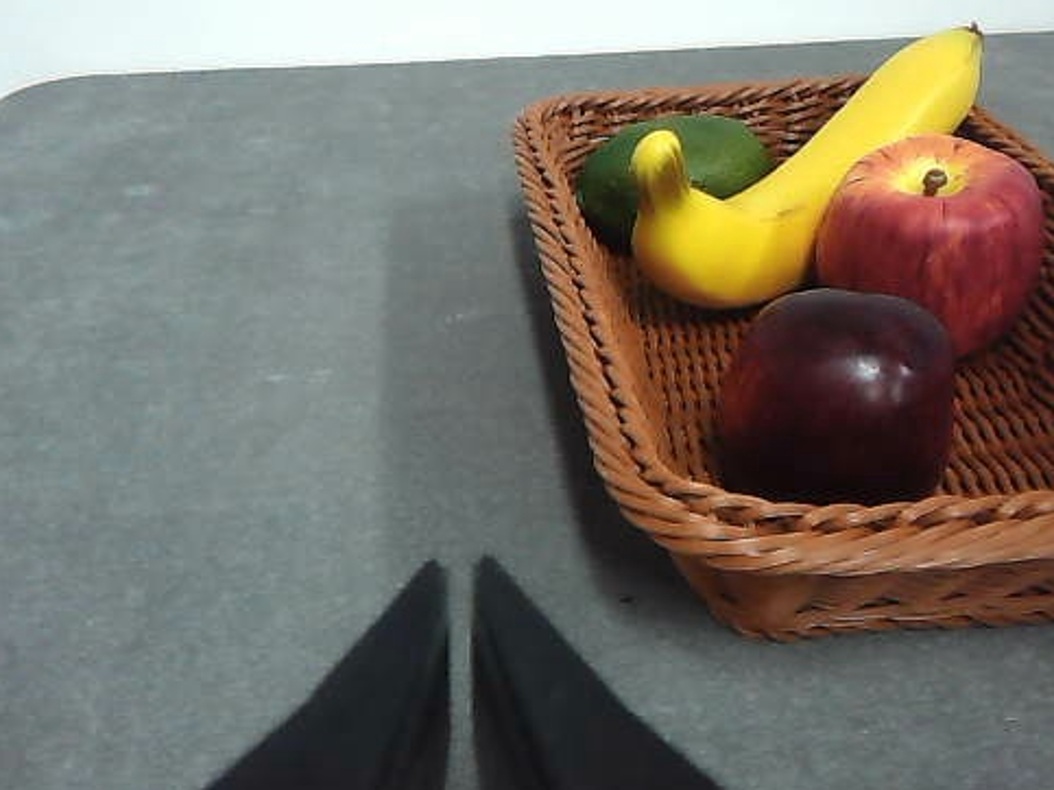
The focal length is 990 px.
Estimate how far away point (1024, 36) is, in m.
0.709
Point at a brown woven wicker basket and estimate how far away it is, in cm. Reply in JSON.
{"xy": [666, 479], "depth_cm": 22.0}
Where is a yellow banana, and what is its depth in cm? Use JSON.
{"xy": [797, 186], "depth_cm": 37.0}
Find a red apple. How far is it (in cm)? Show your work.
Position in the image: (932, 234)
Endpoints: (845, 183), (1035, 284)
Span in pixels = sqrt((1035 - 845)^2 + (284 - 183)^2) = 215 px
Physical span: about 6.7 cm
Distance = focal length * physical span / span in pixels = 990 * 6.7 / 215 = 30.9 cm
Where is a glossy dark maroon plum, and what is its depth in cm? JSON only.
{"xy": [836, 391], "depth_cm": 25.5}
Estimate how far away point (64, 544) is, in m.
0.300
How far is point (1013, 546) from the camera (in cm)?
20.8
